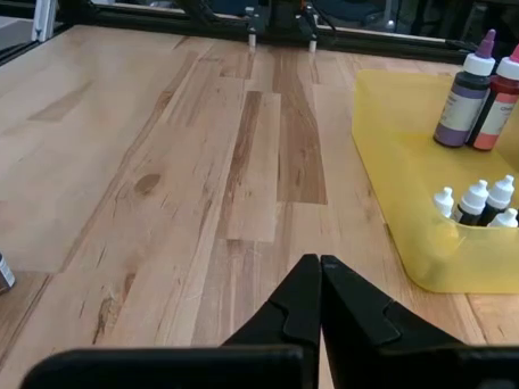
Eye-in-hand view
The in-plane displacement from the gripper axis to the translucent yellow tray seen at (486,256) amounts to 4.5 inches right and 2.1 inches down.
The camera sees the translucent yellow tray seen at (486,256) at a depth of 8.9 inches.
